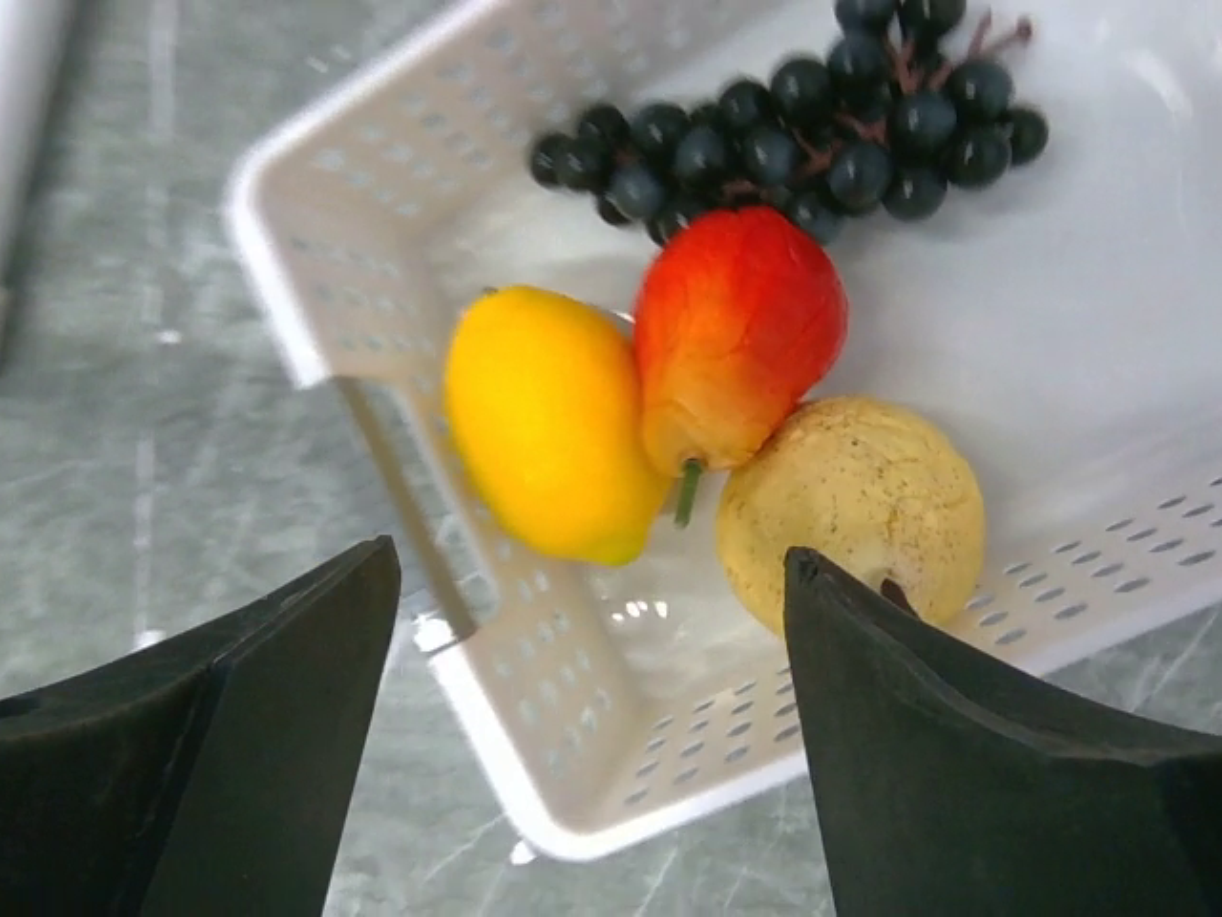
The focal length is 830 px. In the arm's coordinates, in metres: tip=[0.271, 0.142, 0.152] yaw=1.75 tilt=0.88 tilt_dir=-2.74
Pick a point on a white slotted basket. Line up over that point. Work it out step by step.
White slotted basket: at (293, 258)
Spot straight below the gripper: (704, 503)
Offset right in the image ≈ -0.103 m
Offset up in the image ≈ 0.071 m
Image right, in the arm's axes = (cos(yaw), sin(yaw)) = (cos(1.75), sin(1.75)) = (-0.178, 0.984)
Image up, in the arm's axes = (-sin(yaw), cos(yaw)) = (-0.984, -0.178)
Move = offset right × image right + offset up × image up = -0.103 × (-0.178, 0.984) + 0.071 × (-0.984, -0.178) = (-0.052, -0.114) m
Goal = tip + move = (0.271, 0.142) + (-0.052, -0.114) = (0.219, 0.028) m
Length of the move = √((-0.052)² + (-0.114)²) = 0.125 m
Lined up already (within 0.02 m)? 0.125 ≥ 0.02, so no
